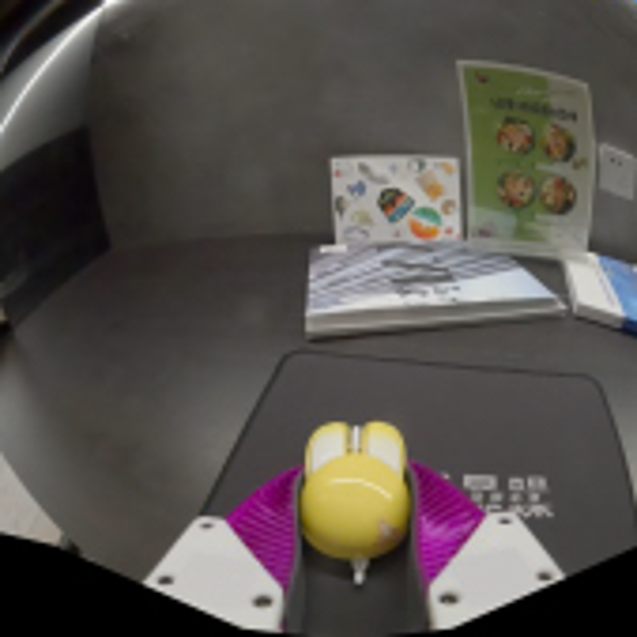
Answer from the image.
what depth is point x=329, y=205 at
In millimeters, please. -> About 581 mm.
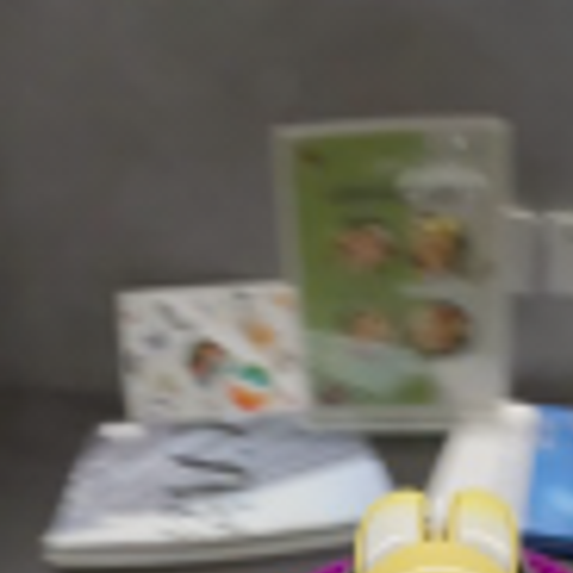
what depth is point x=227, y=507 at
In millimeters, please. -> About 442 mm.
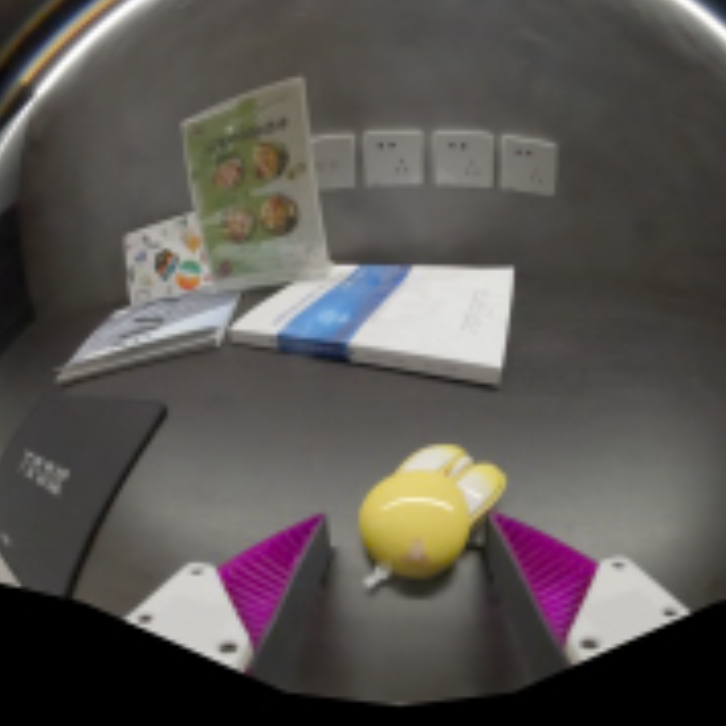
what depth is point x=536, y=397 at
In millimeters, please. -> About 283 mm.
